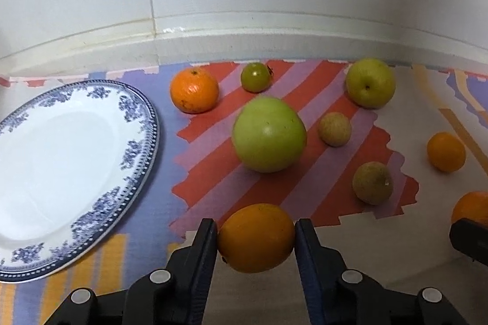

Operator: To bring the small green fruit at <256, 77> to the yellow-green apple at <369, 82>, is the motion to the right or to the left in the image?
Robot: right
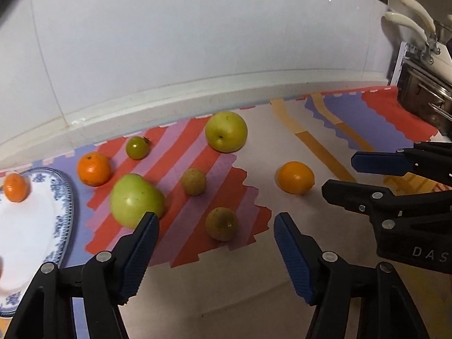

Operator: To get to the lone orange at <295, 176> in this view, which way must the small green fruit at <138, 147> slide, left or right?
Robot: right
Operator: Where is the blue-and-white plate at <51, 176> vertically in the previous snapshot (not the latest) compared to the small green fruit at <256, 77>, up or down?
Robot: down
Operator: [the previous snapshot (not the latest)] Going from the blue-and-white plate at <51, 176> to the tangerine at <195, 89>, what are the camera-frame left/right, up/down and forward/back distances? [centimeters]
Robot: right 11.7 centimetres, then up 7.1 centimetres, then forward 3.9 centimetres
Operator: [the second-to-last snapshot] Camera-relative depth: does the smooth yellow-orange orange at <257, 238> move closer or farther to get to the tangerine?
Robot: farther
